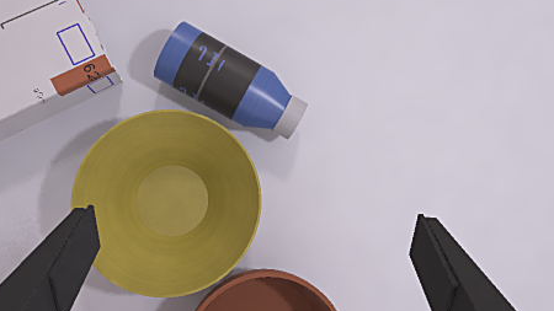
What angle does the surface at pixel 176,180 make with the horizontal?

0°.

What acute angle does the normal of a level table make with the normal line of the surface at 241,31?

0°.

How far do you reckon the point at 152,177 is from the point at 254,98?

3.7 inches.

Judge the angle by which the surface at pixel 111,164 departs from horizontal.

51°.

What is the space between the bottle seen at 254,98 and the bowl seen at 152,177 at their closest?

0.7 inches.

